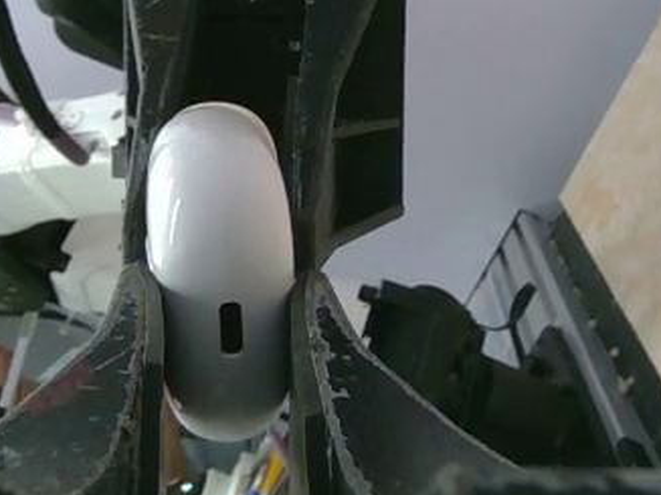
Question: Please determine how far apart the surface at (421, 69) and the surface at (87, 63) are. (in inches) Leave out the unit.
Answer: 12

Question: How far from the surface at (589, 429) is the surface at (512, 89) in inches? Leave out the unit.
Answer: 14

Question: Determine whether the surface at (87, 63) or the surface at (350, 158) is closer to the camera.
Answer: surface at (350, 158)

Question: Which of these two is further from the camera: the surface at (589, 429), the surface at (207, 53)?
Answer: surface at (589, 429)

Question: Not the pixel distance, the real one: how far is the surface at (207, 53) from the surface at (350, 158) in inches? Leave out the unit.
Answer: 2

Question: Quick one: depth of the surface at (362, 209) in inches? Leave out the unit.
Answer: 8

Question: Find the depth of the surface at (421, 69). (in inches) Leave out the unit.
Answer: 31

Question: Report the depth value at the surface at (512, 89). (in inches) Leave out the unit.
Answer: 32

